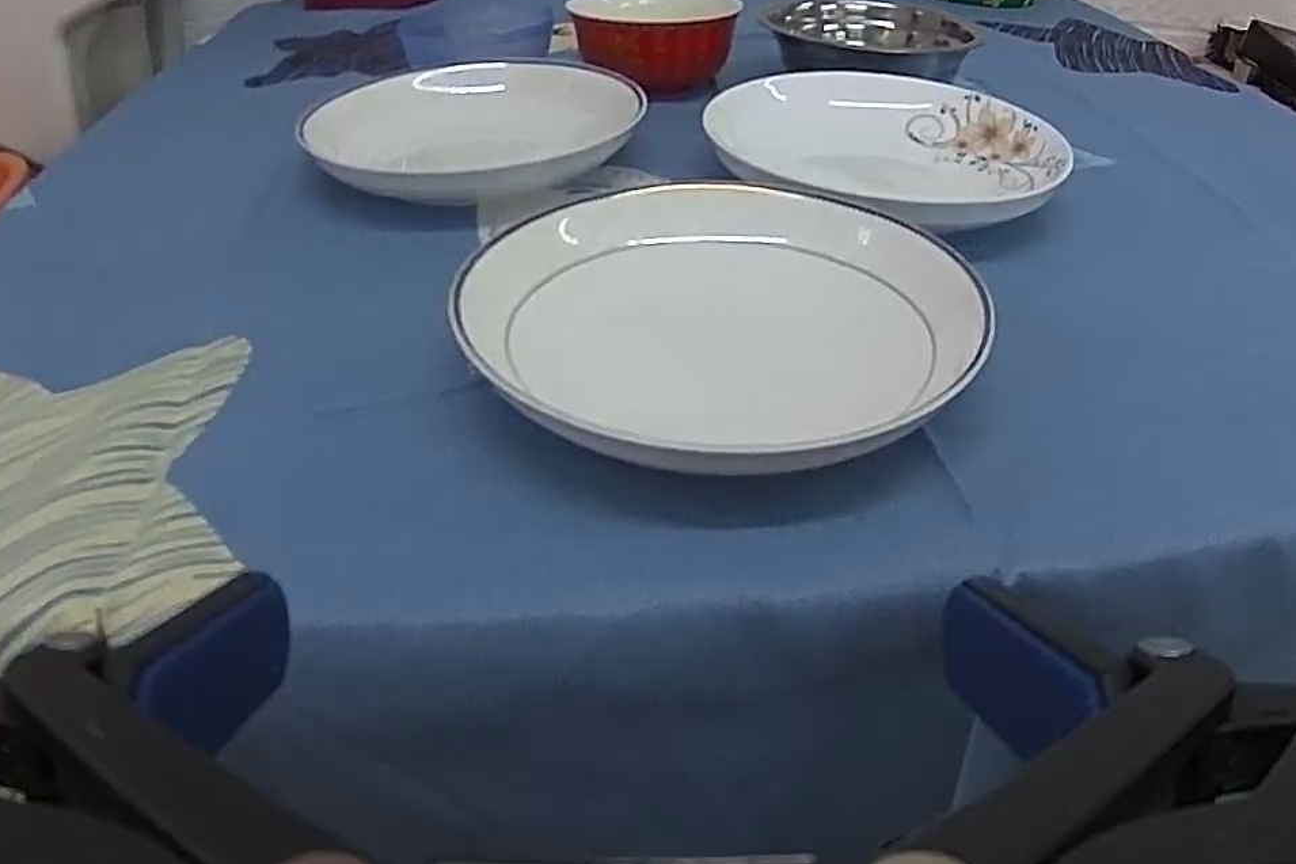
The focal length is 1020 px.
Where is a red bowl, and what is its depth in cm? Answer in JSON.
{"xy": [654, 35], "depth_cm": 56.2}
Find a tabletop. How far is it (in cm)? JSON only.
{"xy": [1140, 361], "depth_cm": 34.3}
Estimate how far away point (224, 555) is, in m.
0.260
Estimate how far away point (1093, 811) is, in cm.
6.6
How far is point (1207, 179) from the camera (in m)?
0.504
